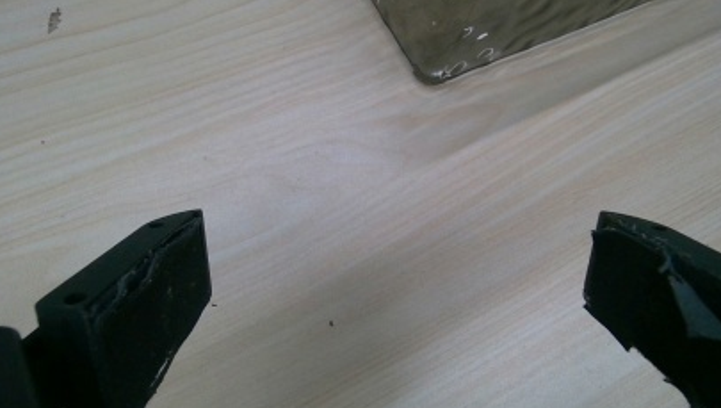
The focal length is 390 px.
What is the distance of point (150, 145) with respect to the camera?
17.7 cm

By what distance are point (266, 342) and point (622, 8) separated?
9.98 inches

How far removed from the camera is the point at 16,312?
14.9 centimetres

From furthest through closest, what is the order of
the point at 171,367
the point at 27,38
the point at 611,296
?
the point at 27,38 > the point at 171,367 > the point at 611,296

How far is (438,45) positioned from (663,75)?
0.135 meters

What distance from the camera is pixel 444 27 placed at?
6.67 inches

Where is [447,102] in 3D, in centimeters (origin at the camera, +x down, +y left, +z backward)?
(-5.2, -4.4, -19.6)

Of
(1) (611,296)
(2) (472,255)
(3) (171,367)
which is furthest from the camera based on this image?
(2) (472,255)

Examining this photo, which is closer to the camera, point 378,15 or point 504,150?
point 504,150

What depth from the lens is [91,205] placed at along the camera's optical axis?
0.166 metres

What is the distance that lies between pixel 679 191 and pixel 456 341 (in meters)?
0.136

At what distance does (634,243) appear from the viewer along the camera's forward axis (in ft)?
0.246

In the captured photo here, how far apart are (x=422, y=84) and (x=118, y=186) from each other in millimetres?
152

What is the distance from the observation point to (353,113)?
0.190m

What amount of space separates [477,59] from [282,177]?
0.115 metres

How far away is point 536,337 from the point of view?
160 millimetres

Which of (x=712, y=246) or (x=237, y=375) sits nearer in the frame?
(x=237, y=375)

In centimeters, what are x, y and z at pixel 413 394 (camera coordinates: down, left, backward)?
(7.4, -2.1, -15.0)

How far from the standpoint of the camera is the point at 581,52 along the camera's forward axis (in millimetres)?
212

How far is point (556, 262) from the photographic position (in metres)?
0.172

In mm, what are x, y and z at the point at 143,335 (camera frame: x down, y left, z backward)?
(23, 38, -66)

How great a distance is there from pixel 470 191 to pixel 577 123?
72 mm
